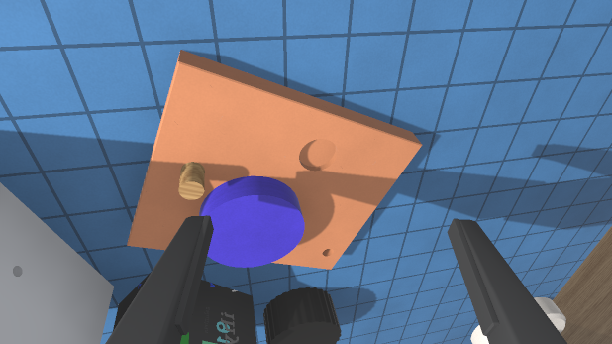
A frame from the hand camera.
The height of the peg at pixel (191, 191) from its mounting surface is 13 mm.
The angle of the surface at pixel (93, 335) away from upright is 0 degrees.
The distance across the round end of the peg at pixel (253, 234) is 48 mm.
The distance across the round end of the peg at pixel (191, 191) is 9 mm.
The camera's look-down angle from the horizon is 49 degrees.
